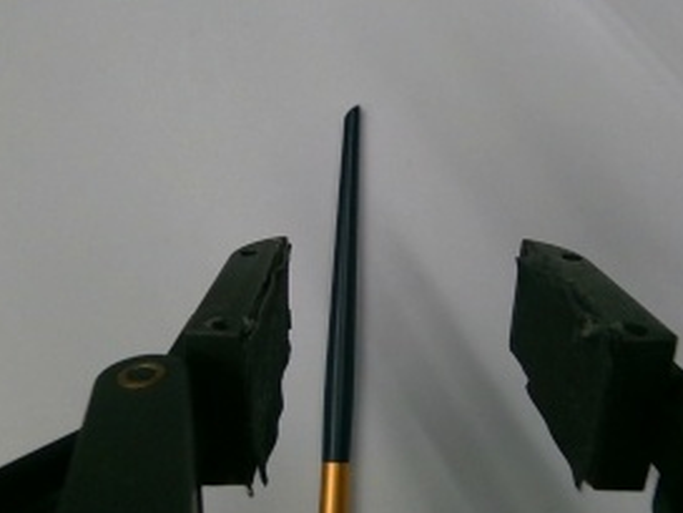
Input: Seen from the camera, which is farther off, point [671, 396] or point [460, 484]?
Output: Point [460, 484] sits farther back.
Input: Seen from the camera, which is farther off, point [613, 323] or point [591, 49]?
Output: Point [591, 49] sits farther back.
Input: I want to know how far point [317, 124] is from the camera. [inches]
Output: 7.2 inches or so.
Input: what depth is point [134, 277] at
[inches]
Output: 7.0 inches from the camera.
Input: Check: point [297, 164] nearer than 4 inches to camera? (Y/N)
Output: N
